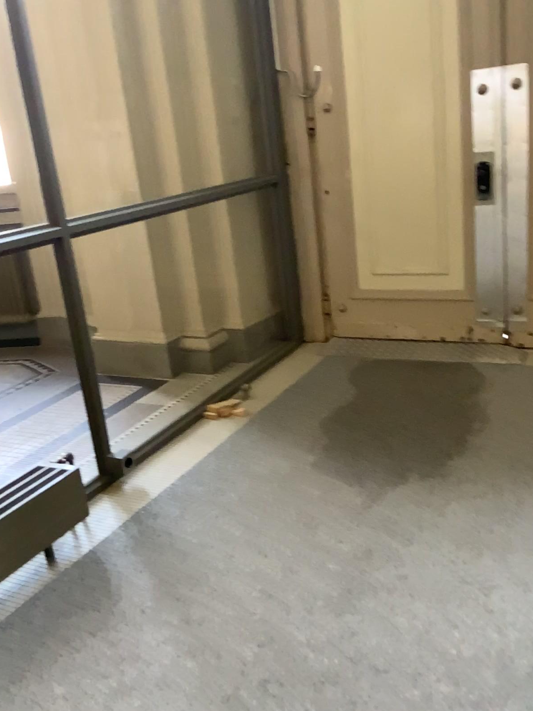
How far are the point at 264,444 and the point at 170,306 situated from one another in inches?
56.0

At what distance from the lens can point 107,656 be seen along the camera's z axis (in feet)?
7.00

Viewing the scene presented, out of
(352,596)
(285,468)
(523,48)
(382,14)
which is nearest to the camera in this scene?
(352,596)

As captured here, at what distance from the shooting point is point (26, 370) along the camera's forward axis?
4955mm

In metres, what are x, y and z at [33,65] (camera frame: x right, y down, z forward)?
(-0.89, -1.11, 2.73)

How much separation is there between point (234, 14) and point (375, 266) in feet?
5.80

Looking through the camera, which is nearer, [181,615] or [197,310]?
[181,615]

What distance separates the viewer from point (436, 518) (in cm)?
264

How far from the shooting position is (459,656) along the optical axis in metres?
1.97

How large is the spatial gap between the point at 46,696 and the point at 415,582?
45.3 inches

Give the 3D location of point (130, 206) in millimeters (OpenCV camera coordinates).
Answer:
(-639, -701, 3364)

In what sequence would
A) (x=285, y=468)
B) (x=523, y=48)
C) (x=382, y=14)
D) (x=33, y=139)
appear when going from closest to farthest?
(x=33, y=139)
(x=285, y=468)
(x=523, y=48)
(x=382, y=14)

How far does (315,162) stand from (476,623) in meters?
3.19

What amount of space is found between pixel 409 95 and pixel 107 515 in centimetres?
288

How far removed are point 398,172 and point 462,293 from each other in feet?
2.74

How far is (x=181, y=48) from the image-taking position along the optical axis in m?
4.13

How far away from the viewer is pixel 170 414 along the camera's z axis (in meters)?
3.94

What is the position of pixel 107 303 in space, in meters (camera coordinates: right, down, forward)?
(-1.03, -0.33, 4.63)

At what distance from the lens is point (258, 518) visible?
9.14ft

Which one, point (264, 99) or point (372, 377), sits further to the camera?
point (264, 99)

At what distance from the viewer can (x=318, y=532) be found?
8.69 feet

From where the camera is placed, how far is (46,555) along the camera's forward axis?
2.66 metres

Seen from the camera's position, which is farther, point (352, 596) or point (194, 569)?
point (194, 569)
